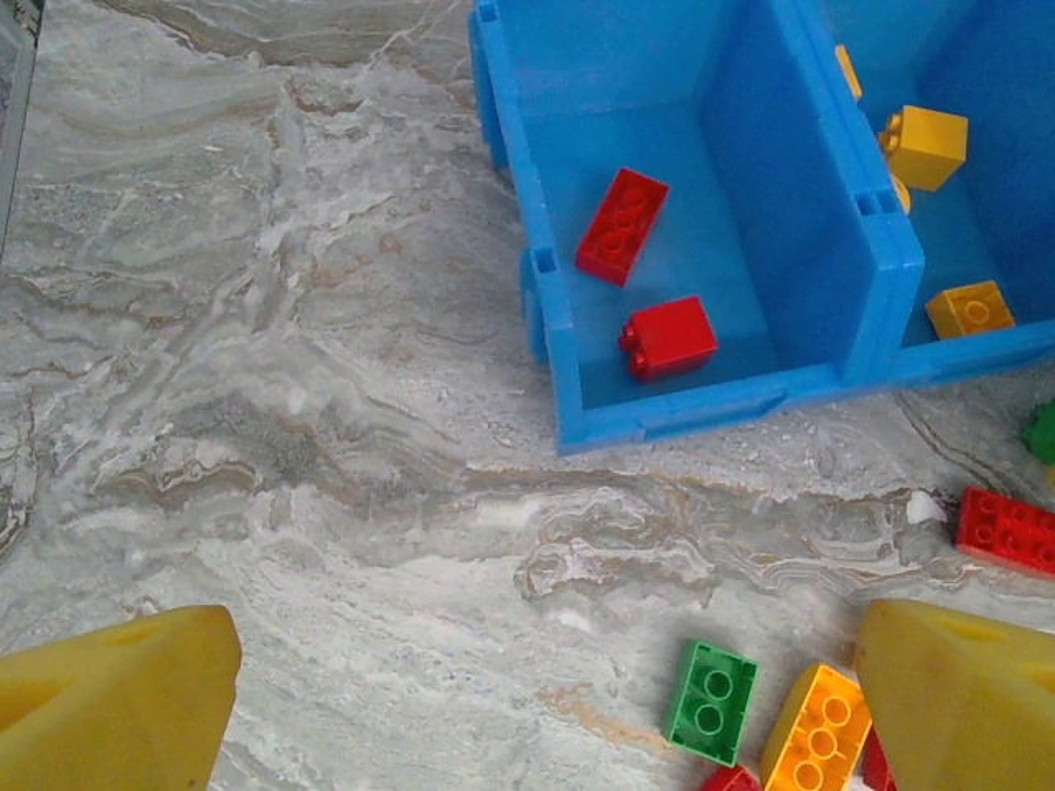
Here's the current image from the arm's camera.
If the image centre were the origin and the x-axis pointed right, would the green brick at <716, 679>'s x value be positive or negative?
positive
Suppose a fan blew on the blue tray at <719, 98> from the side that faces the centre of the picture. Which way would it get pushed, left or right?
right
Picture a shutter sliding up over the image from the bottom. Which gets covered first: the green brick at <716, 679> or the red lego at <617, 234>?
the green brick
